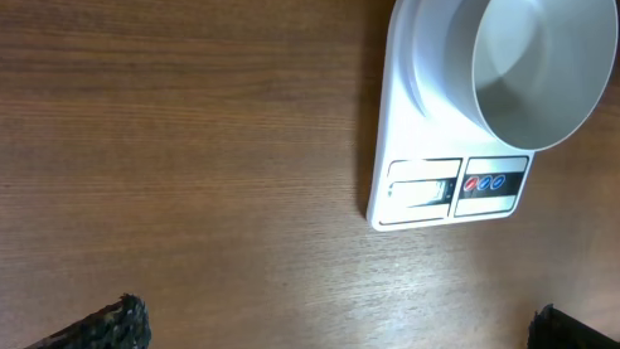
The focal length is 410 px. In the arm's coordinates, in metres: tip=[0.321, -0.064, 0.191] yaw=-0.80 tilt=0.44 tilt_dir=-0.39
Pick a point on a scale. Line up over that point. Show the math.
Scale: pixel (450, 174)
Where the gripper would land: (226, 153)
Offset right in the image ≈ 0.172 m
Offset up in the image ≈ -0.027 m
Image right, in the arm's axes = (cos(yaw), sin(yaw)) = (cos(-0.80), sin(-0.80)) = (0.697, -0.717)
Image up, in the arm's axes = (-sin(yaw), cos(yaw)) = (0.717, 0.697)
Move = offset right · image right + offset up · image up = 0.172 · (0.697, -0.717) + (-0.027) · (0.717, 0.697) = (0.101, -0.142) m
Target = tip + move = (0.321, -0.064) + (0.101, -0.142) = (0.422, -0.206) m
Distance to move = √(0.101² + (-0.142)²) = 0.174 m
Already lined up (within 0.02 m)? 0.174 ≥ 0.02, so no
